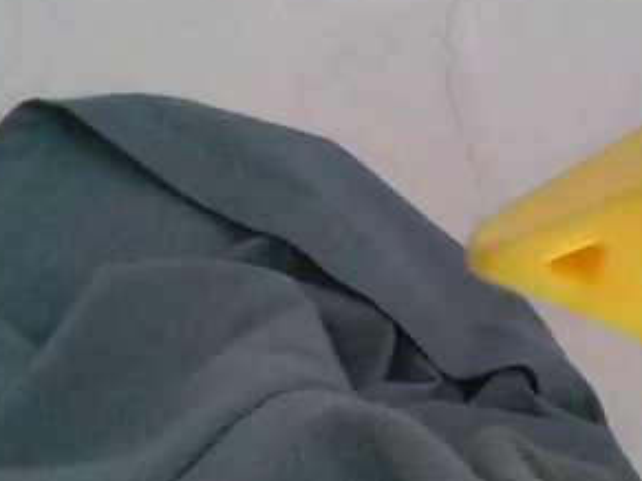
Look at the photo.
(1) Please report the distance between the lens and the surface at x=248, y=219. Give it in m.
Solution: 0.329 metres
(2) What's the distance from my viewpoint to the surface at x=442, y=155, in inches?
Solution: 15.6 inches
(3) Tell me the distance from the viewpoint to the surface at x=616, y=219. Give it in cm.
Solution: 9.3 centimetres
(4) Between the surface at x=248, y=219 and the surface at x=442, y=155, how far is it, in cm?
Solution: 11.0 centimetres
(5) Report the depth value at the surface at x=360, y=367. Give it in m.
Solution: 0.313 metres
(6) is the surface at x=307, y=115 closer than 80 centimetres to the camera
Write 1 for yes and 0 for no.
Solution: 1
